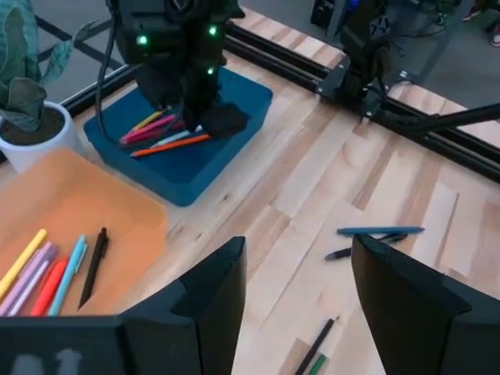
Query: Which thirds line would the yellow pencil at (7, 280) have to cross the centre of the frame to reach: right or left? Format: JSON
Result: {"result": "right"}
Query: Hooking the yellow pencil at (7, 280) and towing it rightward across the picture would take it which way, toward the centre or away from the centre? Format: JSON
Result: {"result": "toward the centre"}
